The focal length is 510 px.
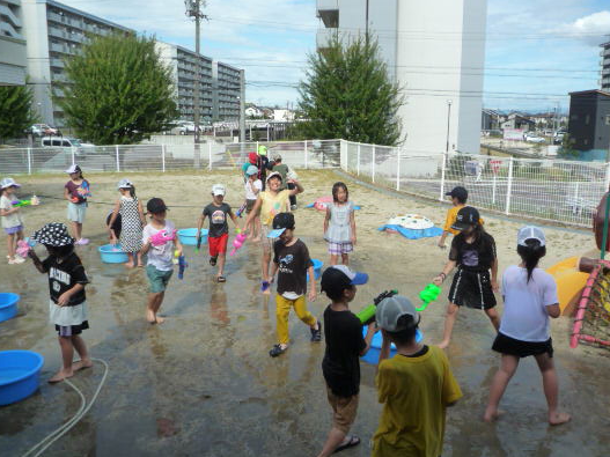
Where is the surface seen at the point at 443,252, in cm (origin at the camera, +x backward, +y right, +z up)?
(-992, 268, -46)

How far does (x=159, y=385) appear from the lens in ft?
15.6

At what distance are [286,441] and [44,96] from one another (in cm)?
7184

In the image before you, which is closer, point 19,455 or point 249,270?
point 19,455

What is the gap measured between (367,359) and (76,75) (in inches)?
1077

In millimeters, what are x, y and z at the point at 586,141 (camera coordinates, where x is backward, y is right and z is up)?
(-53447, 29449, 9101)

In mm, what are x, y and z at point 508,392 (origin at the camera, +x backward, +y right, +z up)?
(-4690, 1838, -1480)

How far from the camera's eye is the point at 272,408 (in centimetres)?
438

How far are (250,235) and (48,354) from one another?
5988mm

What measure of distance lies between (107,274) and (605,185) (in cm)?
1053

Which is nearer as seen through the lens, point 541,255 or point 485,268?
point 541,255

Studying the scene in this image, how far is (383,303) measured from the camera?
2.71m

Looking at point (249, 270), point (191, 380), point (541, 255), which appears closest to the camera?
point (541, 255)

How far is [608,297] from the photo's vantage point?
6.23 meters

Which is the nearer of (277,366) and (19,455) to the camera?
(19,455)

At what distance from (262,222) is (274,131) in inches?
1870

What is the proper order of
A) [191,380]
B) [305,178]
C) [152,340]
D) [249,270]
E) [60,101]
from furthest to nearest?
[60,101] > [305,178] > [249,270] > [152,340] > [191,380]

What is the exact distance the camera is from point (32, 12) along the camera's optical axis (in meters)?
64.1

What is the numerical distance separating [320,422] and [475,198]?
10.7 meters

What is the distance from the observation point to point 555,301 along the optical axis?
382cm

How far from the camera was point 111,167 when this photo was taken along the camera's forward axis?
23.9 m

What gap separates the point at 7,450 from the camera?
12.5 ft

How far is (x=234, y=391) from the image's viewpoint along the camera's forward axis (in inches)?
184
